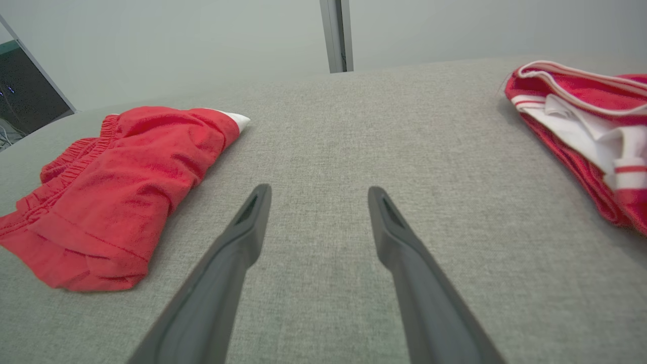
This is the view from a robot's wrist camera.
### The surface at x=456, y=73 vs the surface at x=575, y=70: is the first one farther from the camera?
yes

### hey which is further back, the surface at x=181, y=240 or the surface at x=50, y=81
surface at x=50, y=81

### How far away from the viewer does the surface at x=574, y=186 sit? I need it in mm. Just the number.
151

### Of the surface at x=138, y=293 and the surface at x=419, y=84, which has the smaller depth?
surface at x=138, y=293

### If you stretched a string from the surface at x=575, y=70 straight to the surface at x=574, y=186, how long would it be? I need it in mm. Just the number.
101

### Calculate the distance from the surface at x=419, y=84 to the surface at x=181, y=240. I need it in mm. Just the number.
285

